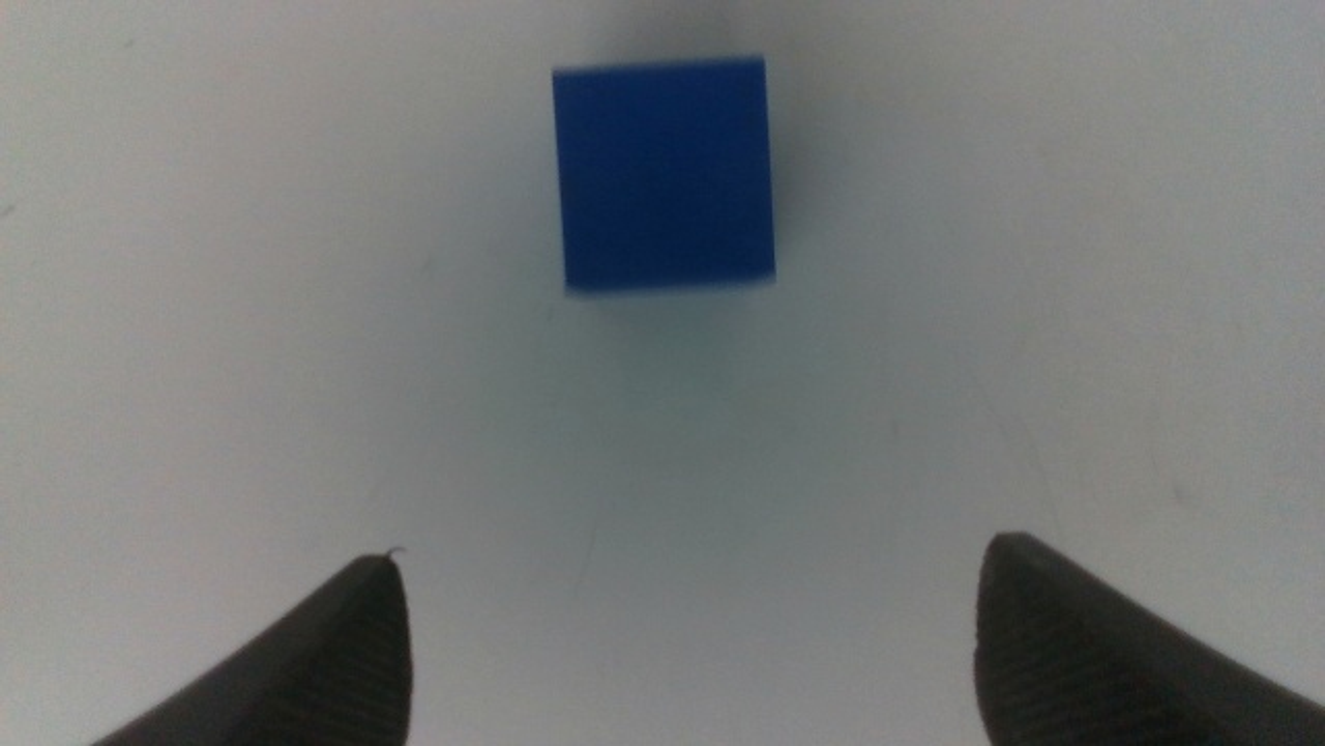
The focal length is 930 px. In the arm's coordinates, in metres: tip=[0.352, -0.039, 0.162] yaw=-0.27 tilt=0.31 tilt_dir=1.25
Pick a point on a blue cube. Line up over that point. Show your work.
Blue cube: pixel (663, 170)
Where the gripper would land: (675, 433)
Error right in the picture ≈ -0.001 m
Error up in the picture ≈ 0.069 m
Picture right, in the arm's axes = (cos(yaw), sin(yaw)) = (cos(-0.27), sin(-0.27)) = (0.964, -0.267)
Picture up, in the arm's axes = (-sin(yaw), cos(yaw)) = (0.267, 0.964)
Move = error right × picture right + error up × picture up = -0.001 × (0.964, -0.267) + 0.069 × (0.267, 0.964) = (0.017, 0.067) m
Target = tip + move = (0.352, -0.039) + (0.017, 0.067) = (0.369, 0.028) m
Distance to move = √(0.017² + 0.067²) = 0.069 m
Lined up before moving (within 0.02 m)? 0.069 ≥ 0.02, so no
